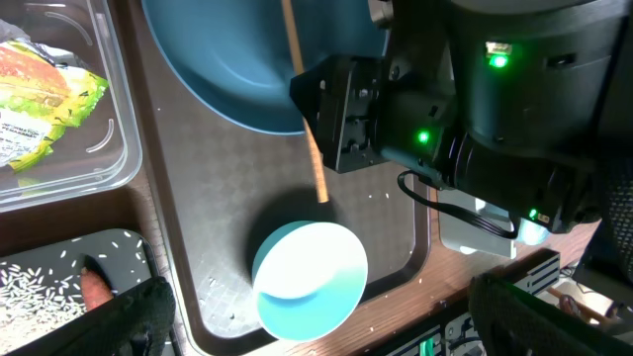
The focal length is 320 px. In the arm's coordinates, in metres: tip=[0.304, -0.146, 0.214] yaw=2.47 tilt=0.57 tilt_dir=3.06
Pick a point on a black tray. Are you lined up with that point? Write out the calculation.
Black tray: at (231, 173)
Going straight down, the gripper lands at: (201, 182)
Gap right in the picture ≈ 0.027 m
Gap up in the picture ≈ 0.006 m
Picture right, in the arm's axes = (cos(yaw), sin(yaw)) = (cos(2.47), sin(2.47)) = (-0.783, 0.622)
Picture up, in the arm's axes = (-sin(yaw), cos(yaw)) = (-0.622, -0.783)
Move = gap right × picture right + gap up × picture up = 0.027 × (-0.783, 0.622) + 0.006 × (-0.622, -0.783) = (-0.025, 0.012) m
Target = tip + move = (0.304, -0.146) + (-0.025, 0.012) = (0.279, -0.134) m
Length of the move = √((-0.025)² + 0.012²) = 0.028 m
Lined up (within 0.02 m)? 0.028 ≥ 0.02, so no
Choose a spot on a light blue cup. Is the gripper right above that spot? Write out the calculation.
Light blue cup: at (302, 314)
Going straight down, the gripper lands at: (201, 182)
Gap right in the picture ≈ 0.091 m
Gap up in the picture ≈ -0.143 m
Picture right, in the arm's axes = (cos(yaw), sin(yaw)) = (cos(2.47), sin(2.47)) = (-0.783, 0.622)
Picture up, in the arm's axes = (-sin(yaw), cos(yaw)) = (-0.622, -0.783)
Move = gap right × picture right + gap up × picture up = 0.091 × (-0.783, 0.622) + (-0.143) × (-0.622, -0.783) = (0.018, 0.169) m
Target = tip + move = (0.304, -0.146) + (0.018, 0.169) = (0.322, 0.023) m
Length of the move = √(0.018² + 0.169²) = 0.170 m
Lined up (within 0.02 m)? 0.170 ≥ 0.02, so no
